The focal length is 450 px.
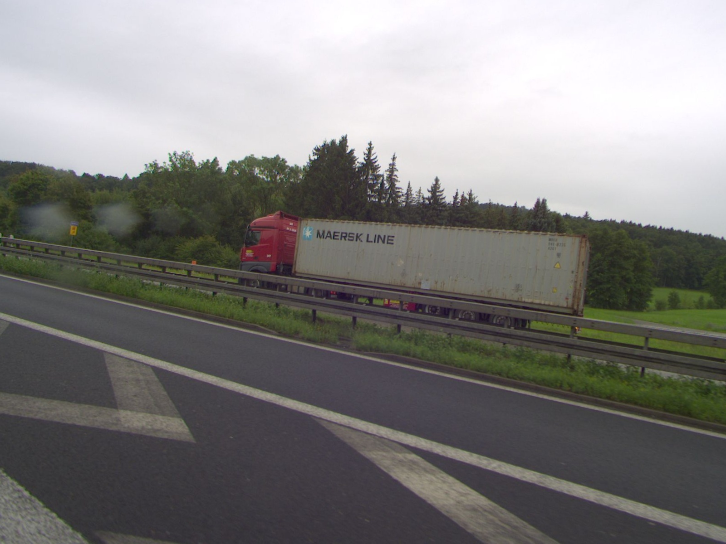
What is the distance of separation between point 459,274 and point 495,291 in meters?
1.46

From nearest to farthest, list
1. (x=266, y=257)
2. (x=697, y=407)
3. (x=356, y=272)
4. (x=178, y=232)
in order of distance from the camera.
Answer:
(x=697, y=407), (x=356, y=272), (x=266, y=257), (x=178, y=232)

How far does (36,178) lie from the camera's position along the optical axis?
186 feet

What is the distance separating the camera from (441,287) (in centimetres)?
1705

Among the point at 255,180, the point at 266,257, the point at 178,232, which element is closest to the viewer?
the point at 266,257

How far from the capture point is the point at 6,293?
12053 millimetres

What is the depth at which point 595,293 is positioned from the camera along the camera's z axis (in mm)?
14340

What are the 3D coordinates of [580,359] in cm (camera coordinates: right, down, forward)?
(481, 185, 963)

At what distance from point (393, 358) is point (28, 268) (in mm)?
16167

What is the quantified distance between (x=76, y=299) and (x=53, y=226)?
50.9 metres

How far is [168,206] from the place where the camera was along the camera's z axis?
222ft

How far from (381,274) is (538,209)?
57.4m

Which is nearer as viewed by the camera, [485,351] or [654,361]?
[654,361]

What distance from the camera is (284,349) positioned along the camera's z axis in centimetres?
891

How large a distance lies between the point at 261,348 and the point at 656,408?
7.00 meters

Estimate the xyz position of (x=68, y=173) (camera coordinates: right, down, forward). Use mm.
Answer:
(-38278, -12305, 60741)

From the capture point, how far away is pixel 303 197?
64.9 meters

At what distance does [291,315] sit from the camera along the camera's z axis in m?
11.3

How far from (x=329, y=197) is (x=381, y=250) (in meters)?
43.7

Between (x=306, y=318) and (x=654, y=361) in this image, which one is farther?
(x=306, y=318)

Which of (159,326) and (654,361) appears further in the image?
(159,326)

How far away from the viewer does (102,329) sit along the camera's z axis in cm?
852

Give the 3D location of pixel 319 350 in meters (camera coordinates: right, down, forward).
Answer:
(-0.88, 1.54, 9.15)
